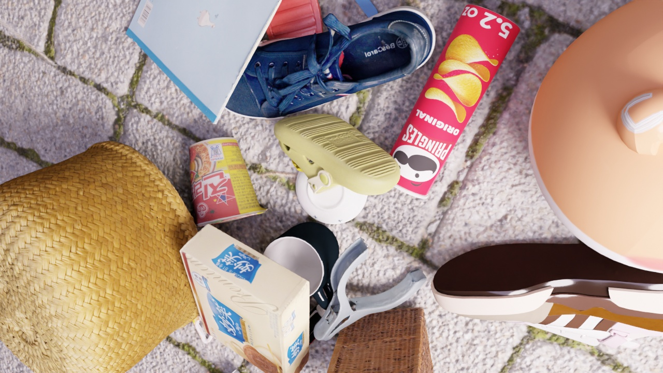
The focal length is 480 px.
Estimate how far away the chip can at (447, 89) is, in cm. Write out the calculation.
Edges: (495, 13), (403, 191)
Actual span parallel to the image plane ≈ 24.0 cm
Span in the image = √((495 - 403)² + (191 - 13)²) = 200 px
Distance = focal length × actual span / span in the image = 480 × 24.0 / 200 = 57.6 cm
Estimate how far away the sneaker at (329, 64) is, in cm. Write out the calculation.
Edges: (227, 102), (434, 32)
Actual span parallel to the image plane ≈ 26.1 cm
Span in the image = √((434 - 227)² + (102 - 32)²) = 219 px
Distance = focal length × actual span / span in the image = 480 × 26.1 / 219 = 57.2 cm
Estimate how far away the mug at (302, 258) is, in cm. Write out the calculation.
Edges: (270, 242), (331, 299)
Actual span parallel to the image plane ≈ 11.3 cm
Span in the image = √((331 - 270)² + (299 - 242)²) = 83 px
Distance = focal length × actual span / span in the image = 480 × 11.3 / 83 = 65.3 cm
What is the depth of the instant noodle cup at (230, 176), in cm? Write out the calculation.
Edges: (214, 138), (231, 221)
Actual span parallel to the image plane ≈ 11.7 cm
Span in the image = √((231 - 214)² + (221 - 138)²) = 85 px
Distance = focal length × actual span / span in the image = 480 × 11.7 / 85 = 66.1 cm
